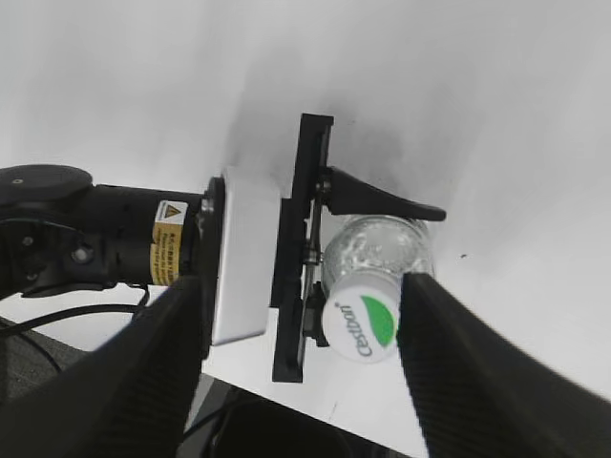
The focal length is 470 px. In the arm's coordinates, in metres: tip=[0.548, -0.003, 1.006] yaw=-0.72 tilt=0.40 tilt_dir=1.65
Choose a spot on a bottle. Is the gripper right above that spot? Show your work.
Bottle: pixel (376, 251)
Where the gripper would land: (370, 222)
Gap right in the image ≈ 0.004 m
Gap up in the image ≈ -0.012 m
Image right, in the arm's axes = (cos(yaw), sin(yaw)) = (cos(-0.72), sin(-0.72)) = (0.752, -0.659)
Image up, in the arm's axes = (-sin(yaw), cos(yaw)) = (0.659, 0.752)
Move = gap right × image right + gap up × image up = 0.004 × (0.752, -0.659) + (-0.012) × (0.659, 0.752) = (-0.005, -0.012) m
Goal = tip + move = (0.548, -0.003) + (-0.005, -0.012) = (0.543, -0.015) m
Distance to move = √((-0.005)² + (-0.012)²) = 0.013 m
Lined up (within 0.02 m)? 0.013 < 0.02, so yes
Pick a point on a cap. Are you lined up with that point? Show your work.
Cap: pixel (363, 327)
Where the gripper would land: (370, 222)
Gap right in the image ≈ 0.007 m
Gap up in the image ≈ -0.027 m
Image right, in the arm's axes = (cos(yaw), sin(yaw)) = (cos(-0.72), sin(-0.72)) = (0.752, -0.659)
Image up, in the arm's axes = (-sin(yaw), cos(yaw)) = (0.659, 0.752)
Move = gap right × image right + gap up × image up = 0.007 × (0.752, -0.659) + (-0.027) × (0.659, 0.752) = (-0.013, -0.025) m
Goal = tip + move = (0.548, -0.003) + (-0.013, -0.025) = (0.535, -0.028) m
Distance to move = √((-0.013)² + (-0.025)²) = 0.028 m
Lined up (within 0.02 m)? 0.028 ≥ 0.02, so no
